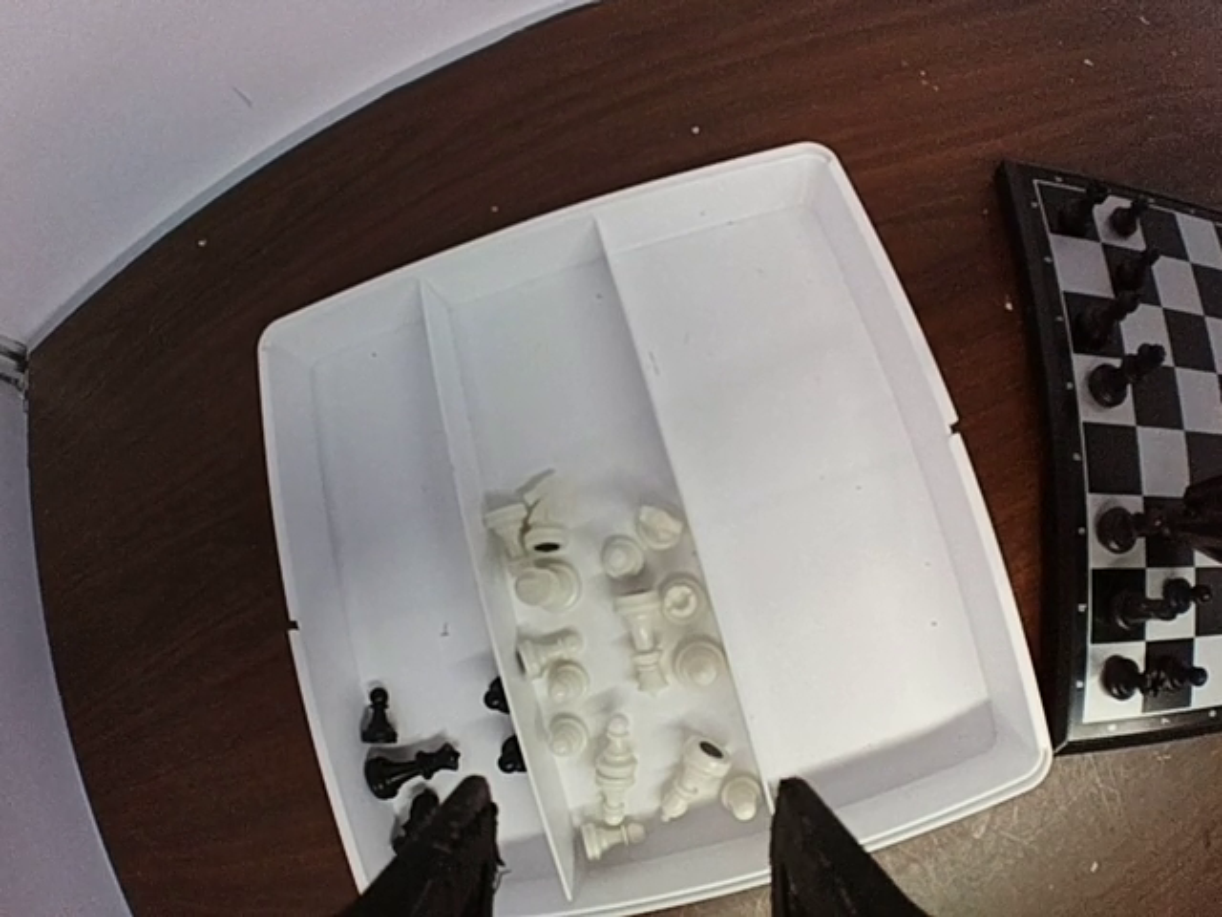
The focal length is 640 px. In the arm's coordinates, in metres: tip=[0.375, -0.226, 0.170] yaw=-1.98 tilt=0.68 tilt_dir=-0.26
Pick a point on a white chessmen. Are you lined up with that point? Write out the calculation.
White chessmen: at (707, 765)
Going straight down, the gripper lands at: (680, 709)
Error right in the image ≈ 0.011 m
Error up in the image ≈ -0.019 m
Image right, in the arm's axes = (cos(yaw), sin(yaw)) = (cos(-1.98), sin(-1.98)) = (-0.398, -0.917)
Image up, in the arm's axes = (-sin(yaw), cos(yaw)) = (0.917, -0.398)
Move = error right · image right + error up · image up = 0.011 · (-0.398, -0.917) + (-0.019) · (0.917, -0.398) = (-0.022, -0.003) m
Target = tip + move = (0.375, -0.226) + (-0.022, -0.003) = (0.353, -0.229) m
Distance to move = √((-0.022)² + (-0.003)²) = 0.022 m
Lined up (within 0.02 m)? 0.022 ≥ 0.02, so no
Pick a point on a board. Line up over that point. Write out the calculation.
Board: at (1131, 457)
Going straight down, the gripper lands at: (680, 709)
Error right in the image ≈ 0.204 m
Error up in the image ≈ 0.094 m
Image right, in the arm's axes = (cos(yaw), sin(yaw)) = (cos(-1.98), sin(-1.98)) = (-0.398, -0.917)
Image up, in the arm's axes = (-sin(yaw), cos(yaw)) = (0.917, -0.398)
Move = error right · image right + error up · image up = 0.204 · (-0.398, -0.917) + 0.094 · (0.917, -0.398) = (0.005, -0.224) m
Target = tip + move = (0.375, -0.226) + (0.005, -0.224) = (0.380, -0.450) m
Distance to move = √(0.005² + (-0.224)²) = 0.224 m
Lined up before moving (within 0.02 m)? 0.224 ≥ 0.02, so no
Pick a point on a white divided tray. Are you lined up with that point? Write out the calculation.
White divided tray: at (697, 342)
Going straight down, the gripper lands at: (680, 709)
Error right in the image ≈ 0.009 m
Error up in the image ≈ 0.151 m
Image right, in the arm's axes = (cos(yaw), sin(yaw)) = (cos(-1.98), sin(-1.98)) = (-0.398, -0.917)
Image up, in the arm's axes = (-sin(yaw), cos(yaw)) = (0.917, -0.398)
Move = error right · image right + error up · image up = 0.009 · (-0.398, -0.917) + 0.151 · (0.917, -0.398) = (0.135, -0.068) m
Target = tip + move = (0.375, -0.226) + (0.135, -0.068) = (0.510, -0.294) m
Distance to move = √(0.135² + (-0.068)²) = 0.151 m
Lined up (within 0.02 m)? 0.151 ≥ 0.02, so no
